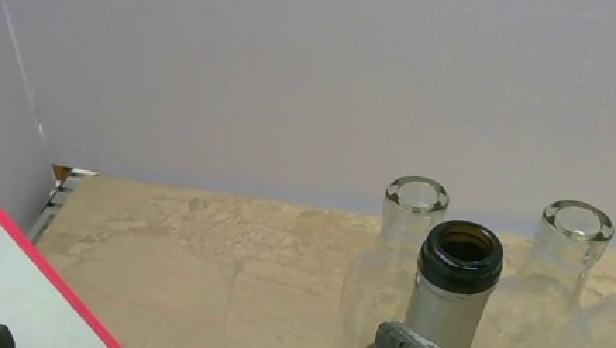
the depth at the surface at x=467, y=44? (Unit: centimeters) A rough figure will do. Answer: Somewhere near 56 centimeters.
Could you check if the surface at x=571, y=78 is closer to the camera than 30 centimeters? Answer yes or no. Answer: no
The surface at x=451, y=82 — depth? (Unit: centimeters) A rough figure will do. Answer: Around 58 centimeters.
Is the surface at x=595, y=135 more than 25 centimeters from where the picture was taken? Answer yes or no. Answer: yes
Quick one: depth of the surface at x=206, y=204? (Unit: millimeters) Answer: 679 millimeters or so.
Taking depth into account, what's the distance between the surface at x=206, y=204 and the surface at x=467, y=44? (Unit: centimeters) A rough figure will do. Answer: Somewhere around 31 centimeters.
